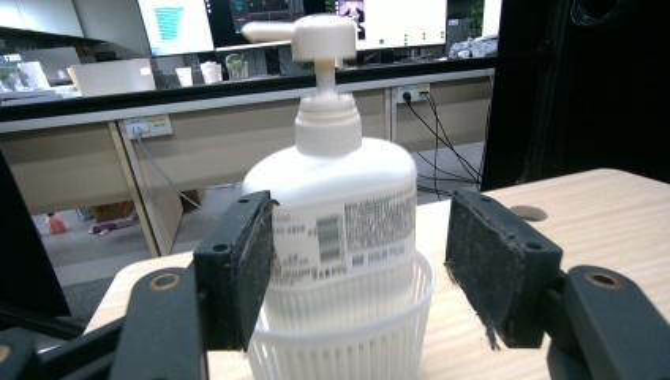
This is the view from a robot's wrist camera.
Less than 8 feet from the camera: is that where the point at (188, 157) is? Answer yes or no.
Yes.
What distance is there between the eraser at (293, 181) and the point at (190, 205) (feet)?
Not in this picture.
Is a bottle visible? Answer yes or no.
Yes.
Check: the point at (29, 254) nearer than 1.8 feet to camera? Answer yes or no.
No.
